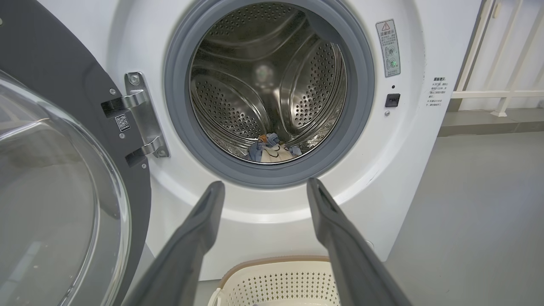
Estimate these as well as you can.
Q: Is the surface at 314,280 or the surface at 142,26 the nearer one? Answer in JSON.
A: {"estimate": "surface at 142,26"}
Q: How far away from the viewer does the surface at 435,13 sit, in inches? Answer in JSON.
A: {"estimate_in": 10.1}
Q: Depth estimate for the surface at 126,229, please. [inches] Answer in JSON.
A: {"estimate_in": 7.6}
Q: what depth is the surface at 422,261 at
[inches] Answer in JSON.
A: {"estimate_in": 21.4}
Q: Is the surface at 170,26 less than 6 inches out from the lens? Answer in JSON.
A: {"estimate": false}
